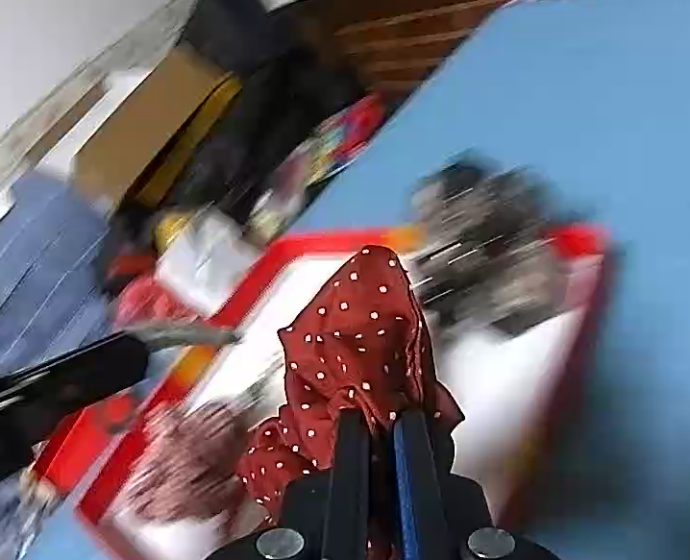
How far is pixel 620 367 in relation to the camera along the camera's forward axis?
0.256 metres

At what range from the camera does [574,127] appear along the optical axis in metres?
0.421

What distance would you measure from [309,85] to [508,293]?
1143 millimetres

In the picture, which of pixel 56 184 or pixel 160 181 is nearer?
pixel 160 181

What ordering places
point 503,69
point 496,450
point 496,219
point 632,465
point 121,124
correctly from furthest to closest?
point 121,124 > point 503,69 > point 496,219 > point 496,450 > point 632,465

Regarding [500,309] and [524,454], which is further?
[500,309]

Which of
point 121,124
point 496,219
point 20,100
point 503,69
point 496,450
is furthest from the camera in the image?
point 20,100

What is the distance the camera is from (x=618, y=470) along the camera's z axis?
0.220 metres

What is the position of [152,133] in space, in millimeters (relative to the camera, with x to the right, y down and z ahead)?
(-382, -286, 1099)

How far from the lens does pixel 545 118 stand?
45.2cm

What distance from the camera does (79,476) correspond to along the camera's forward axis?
0.983m

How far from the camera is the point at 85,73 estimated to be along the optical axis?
4.839 feet

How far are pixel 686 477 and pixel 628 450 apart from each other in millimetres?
30

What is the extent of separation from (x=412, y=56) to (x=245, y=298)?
85.0 cm

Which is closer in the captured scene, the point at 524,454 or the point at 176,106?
the point at 524,454

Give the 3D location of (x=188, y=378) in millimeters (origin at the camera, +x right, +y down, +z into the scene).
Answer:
(-112, 71, 410)

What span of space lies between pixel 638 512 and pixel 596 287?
0.377ft

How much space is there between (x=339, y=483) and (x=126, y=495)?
0.327 m

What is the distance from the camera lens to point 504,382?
0.282m

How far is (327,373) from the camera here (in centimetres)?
14.9

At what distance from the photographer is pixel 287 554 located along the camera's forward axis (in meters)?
0.078

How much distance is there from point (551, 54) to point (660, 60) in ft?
0.426

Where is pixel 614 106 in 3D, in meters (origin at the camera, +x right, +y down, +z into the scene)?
(0.209, -0.136, 0.413)
